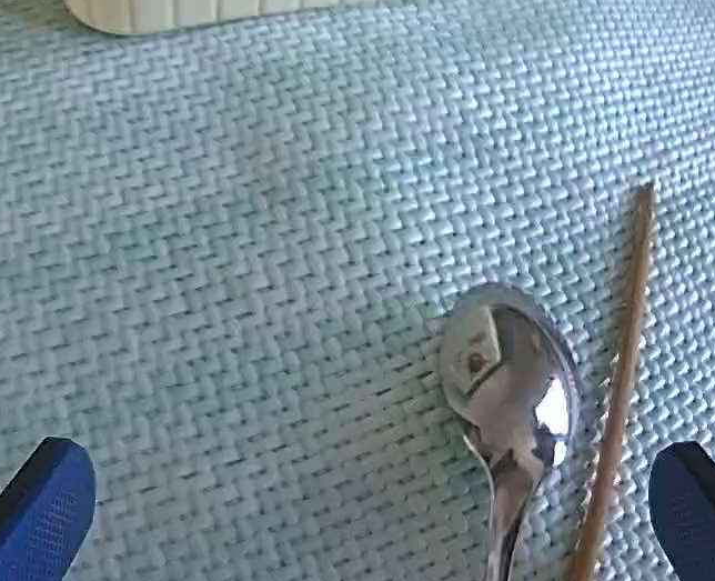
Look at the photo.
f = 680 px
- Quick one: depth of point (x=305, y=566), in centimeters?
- 16.2 cm, roughly.
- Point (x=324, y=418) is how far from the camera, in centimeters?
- About 17.8 cm.
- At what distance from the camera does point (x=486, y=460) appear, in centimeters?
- That's 17.3 cm.
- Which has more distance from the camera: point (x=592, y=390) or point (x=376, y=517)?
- Point (x=592, y=390) is the farther one.
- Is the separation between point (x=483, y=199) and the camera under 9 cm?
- nope
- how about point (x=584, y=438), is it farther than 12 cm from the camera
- yep
